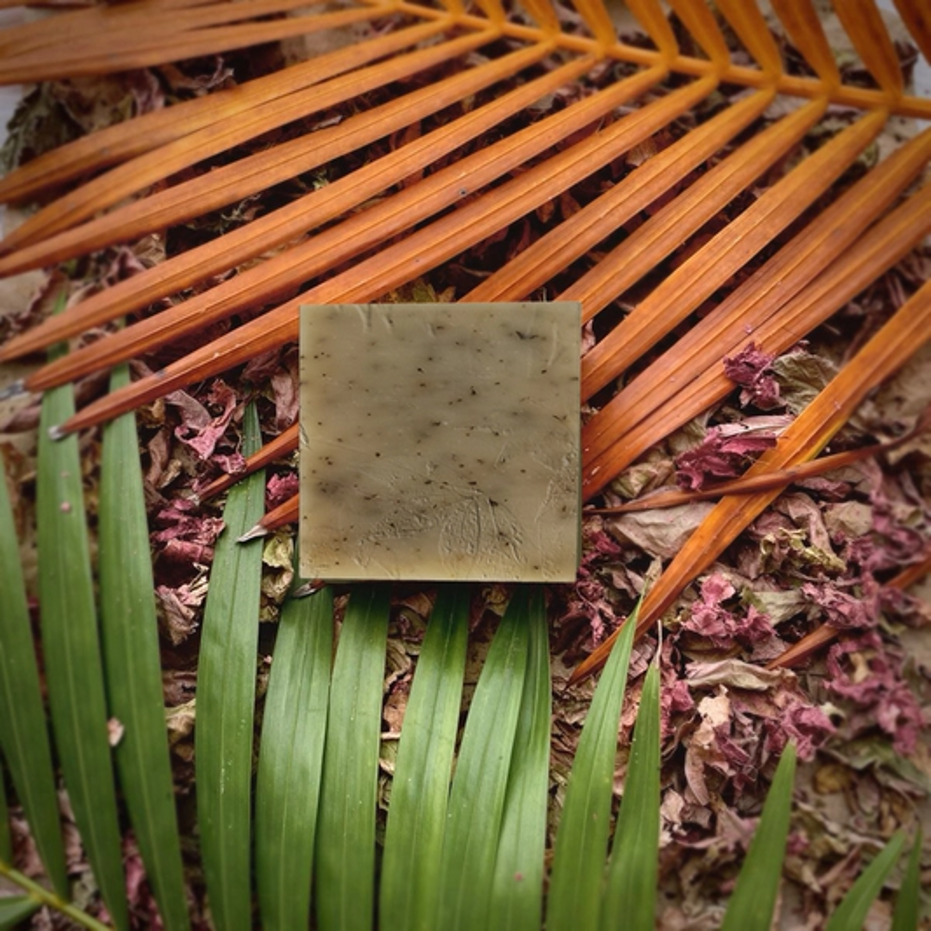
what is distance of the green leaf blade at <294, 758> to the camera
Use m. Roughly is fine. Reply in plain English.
The distance from the camera to the green leaf blade at <294, 758> is 0.31 m.
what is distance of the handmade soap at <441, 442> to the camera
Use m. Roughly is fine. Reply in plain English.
The distance from the camera to the handmade soap at <441, 442> is 0.31 m.
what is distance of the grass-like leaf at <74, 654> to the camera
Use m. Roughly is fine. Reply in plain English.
The distance from the camera to the grass-like leaf at <74, 654> is 0.31 m.
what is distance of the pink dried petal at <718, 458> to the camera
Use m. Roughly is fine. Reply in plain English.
The distance from the camera to the pink dried petal at <718, 458> is 0.31 m.
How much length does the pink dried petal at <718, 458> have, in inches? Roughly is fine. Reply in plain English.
The longest side of the pink dried petal at <718, 458> is approximately 1 in.
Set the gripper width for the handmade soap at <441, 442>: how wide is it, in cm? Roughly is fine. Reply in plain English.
From the image, the width of the handmade soap at <441, 442> is estimated at 7 cm.
